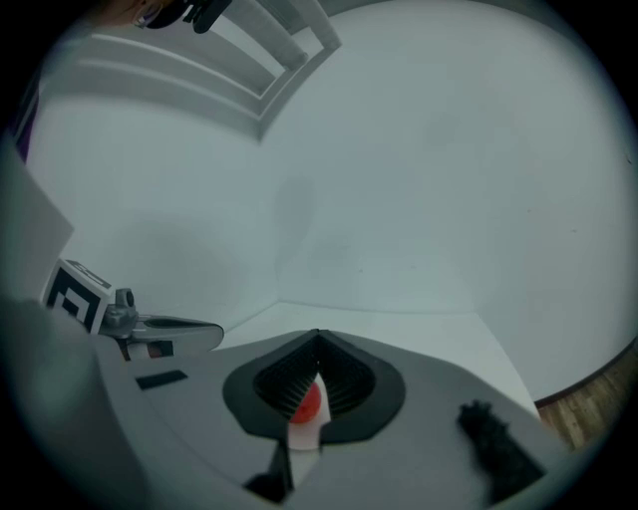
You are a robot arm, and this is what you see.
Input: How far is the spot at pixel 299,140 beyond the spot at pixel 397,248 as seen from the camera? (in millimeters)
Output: Roughly 90 millimetres.
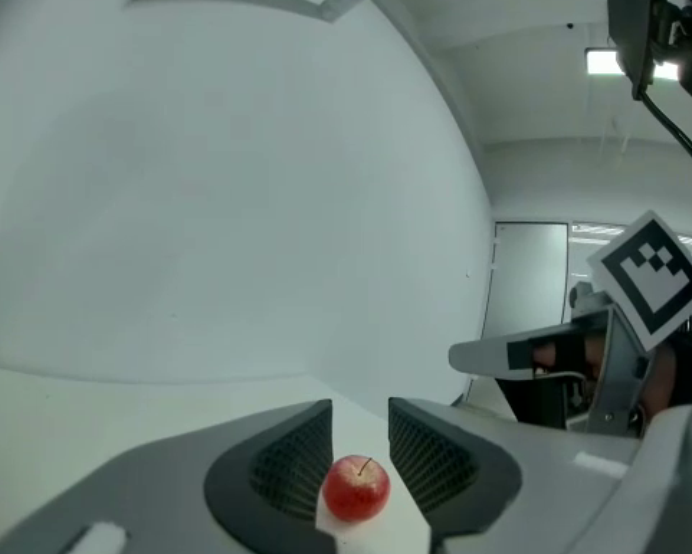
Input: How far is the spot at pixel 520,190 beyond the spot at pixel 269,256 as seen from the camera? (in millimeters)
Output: Roughly 1559 millimetres.
